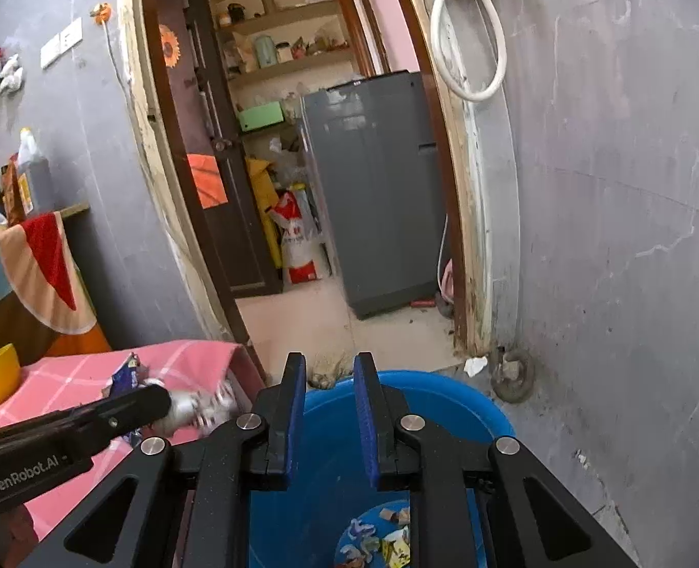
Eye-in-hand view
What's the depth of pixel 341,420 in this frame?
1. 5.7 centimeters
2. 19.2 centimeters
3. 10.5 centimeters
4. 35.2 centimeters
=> 4
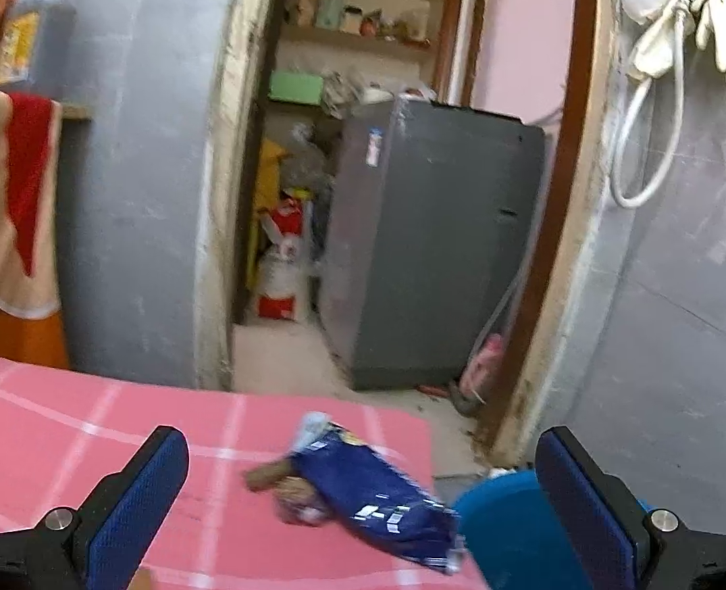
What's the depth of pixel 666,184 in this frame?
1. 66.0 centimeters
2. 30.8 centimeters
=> 1
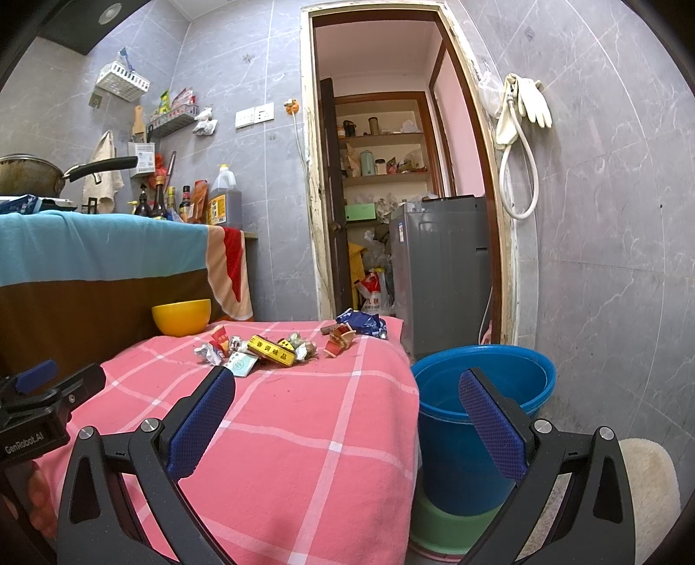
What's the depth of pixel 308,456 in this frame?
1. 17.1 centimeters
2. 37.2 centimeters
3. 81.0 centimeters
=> 1
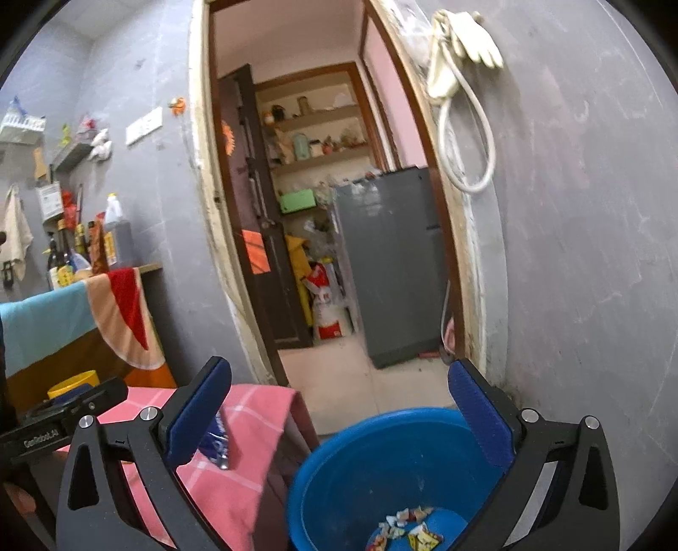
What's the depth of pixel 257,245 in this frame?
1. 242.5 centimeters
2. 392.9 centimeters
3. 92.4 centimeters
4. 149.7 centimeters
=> 4
